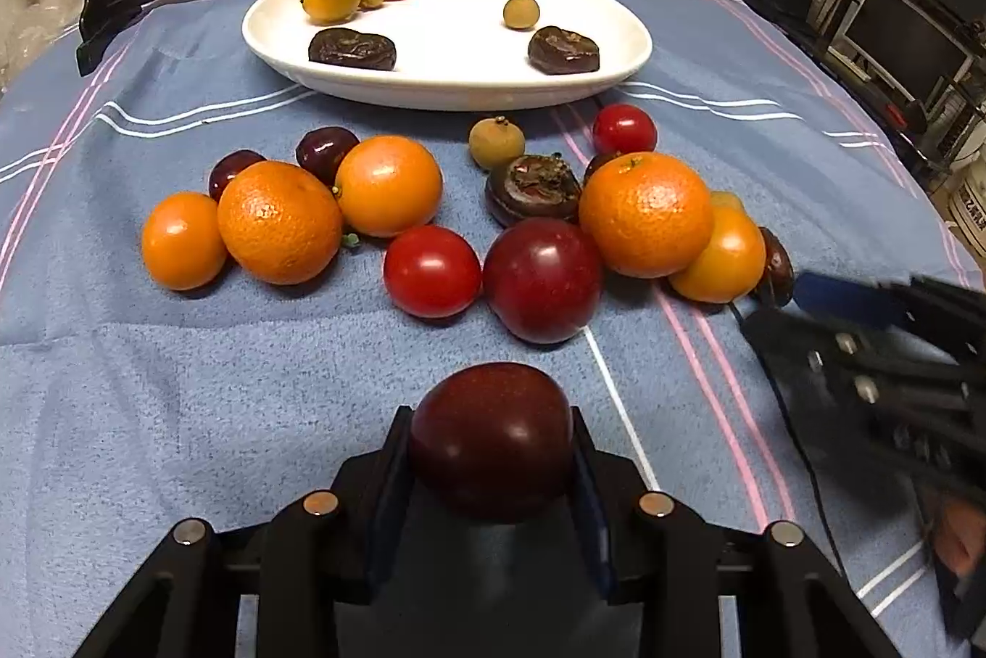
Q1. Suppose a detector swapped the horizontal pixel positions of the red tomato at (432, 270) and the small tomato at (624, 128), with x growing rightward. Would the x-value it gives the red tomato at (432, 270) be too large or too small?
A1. too large

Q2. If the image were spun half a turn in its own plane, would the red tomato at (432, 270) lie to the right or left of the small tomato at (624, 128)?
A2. right

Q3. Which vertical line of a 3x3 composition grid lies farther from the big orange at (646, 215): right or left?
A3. left

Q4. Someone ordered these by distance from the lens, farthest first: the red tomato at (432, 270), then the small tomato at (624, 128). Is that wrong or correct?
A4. wrong

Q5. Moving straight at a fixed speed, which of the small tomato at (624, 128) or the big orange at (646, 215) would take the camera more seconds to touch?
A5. the small tomato

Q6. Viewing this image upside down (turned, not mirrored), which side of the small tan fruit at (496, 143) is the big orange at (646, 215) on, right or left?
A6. left

